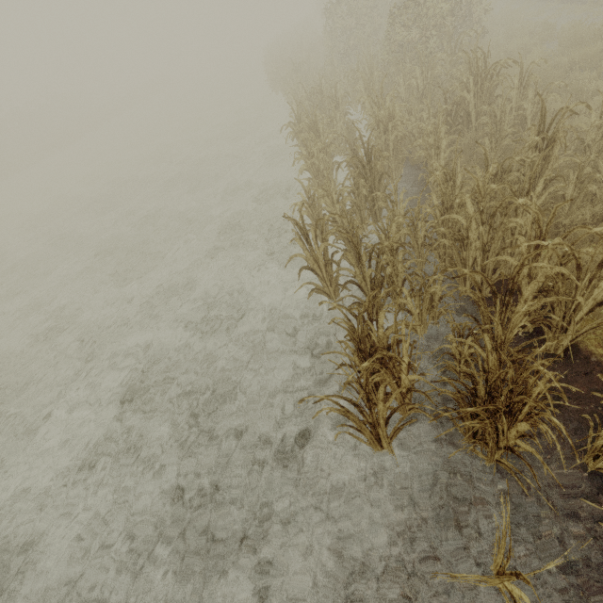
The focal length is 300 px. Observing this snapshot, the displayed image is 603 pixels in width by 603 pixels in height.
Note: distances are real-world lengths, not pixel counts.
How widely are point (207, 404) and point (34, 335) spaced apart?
21.3ft

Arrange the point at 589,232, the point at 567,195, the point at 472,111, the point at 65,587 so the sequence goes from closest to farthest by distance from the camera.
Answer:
the point at 589,232, the point at 65,587, the point at 567,195, the point at 472,111

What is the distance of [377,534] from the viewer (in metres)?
3.10

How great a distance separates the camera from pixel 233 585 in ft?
10.5

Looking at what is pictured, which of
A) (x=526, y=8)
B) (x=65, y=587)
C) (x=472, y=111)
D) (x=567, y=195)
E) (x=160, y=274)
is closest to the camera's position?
(x=65, y=587)

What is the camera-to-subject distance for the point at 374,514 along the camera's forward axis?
3221 millimetres

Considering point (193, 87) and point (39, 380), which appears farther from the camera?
point (193, 87)

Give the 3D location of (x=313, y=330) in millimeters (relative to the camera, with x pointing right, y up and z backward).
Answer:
(204, -499, -5234)

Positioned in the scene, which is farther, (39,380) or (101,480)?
(39,380)

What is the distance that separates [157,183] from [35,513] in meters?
13.6

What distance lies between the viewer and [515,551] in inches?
106

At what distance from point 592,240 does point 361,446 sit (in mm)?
4616

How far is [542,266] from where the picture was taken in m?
3.01

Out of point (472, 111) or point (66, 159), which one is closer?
point (472, 111)

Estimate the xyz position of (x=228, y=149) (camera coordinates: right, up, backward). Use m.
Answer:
(-3.60, 7.51, -14.88)

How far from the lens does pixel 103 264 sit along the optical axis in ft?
32.3

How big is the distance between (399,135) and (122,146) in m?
27.9

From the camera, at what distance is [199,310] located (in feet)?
21.7

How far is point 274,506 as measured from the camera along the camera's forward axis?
11.8ft

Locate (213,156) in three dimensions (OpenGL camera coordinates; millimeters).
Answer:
(-4303, 7064, -14727)

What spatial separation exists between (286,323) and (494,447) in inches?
140
